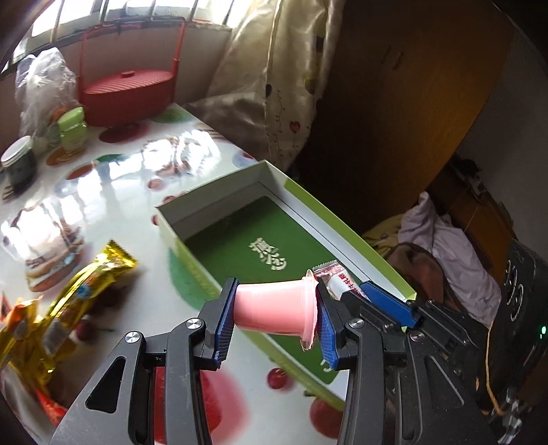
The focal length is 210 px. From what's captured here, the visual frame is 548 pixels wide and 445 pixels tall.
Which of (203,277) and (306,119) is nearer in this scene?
(203,277)

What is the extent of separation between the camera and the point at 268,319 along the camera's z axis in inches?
3.93

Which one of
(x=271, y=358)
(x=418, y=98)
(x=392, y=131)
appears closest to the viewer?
(x=271, y=358)

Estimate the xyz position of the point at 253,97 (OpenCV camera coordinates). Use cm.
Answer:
(-5.6, -39.6, 54.1)

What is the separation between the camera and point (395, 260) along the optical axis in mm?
627

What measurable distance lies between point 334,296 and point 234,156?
0.787ft

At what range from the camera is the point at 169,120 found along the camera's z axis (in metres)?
0.328

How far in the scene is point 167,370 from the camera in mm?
50

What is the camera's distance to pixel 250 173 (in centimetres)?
24.2

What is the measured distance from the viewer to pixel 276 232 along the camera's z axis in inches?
9.03

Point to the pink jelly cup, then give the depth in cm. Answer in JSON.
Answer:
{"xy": [274, 310], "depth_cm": 10.1}

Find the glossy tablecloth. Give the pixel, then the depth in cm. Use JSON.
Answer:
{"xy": [129, 171], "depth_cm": 22.2}

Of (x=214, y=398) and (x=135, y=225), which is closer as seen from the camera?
(x=214, y=398)

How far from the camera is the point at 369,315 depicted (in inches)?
5.03

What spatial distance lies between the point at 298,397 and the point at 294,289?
0.358 feet

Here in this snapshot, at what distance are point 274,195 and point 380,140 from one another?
2.294 ft

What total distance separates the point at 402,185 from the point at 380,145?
191mm

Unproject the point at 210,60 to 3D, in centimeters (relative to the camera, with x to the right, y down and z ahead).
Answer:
(-20.4, -56.0, 50.8)

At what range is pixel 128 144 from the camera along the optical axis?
254 millimetres
